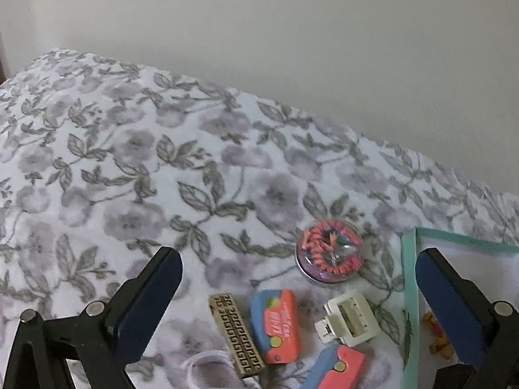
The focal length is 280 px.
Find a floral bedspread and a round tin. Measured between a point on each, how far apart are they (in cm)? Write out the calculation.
Floral bedspread: at (73, 177), depth ≈ 27.5 cm
Round tin: at (329, 255), depth ≈ 26.9 cm
Offset across the image ≈ 33.2 cm
Depth offset = 27.5 - 26.9 = 0.6 cm
Straight-line distance = sqrt(offset across the image^2 + depth offset^2) = sqrt(33.2^2 + 0.6^2) = 33.2 cm
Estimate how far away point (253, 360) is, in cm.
18.3
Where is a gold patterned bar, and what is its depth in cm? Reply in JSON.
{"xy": [238, 334], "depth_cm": 19.7}
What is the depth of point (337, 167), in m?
0.389
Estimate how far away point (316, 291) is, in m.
0.264
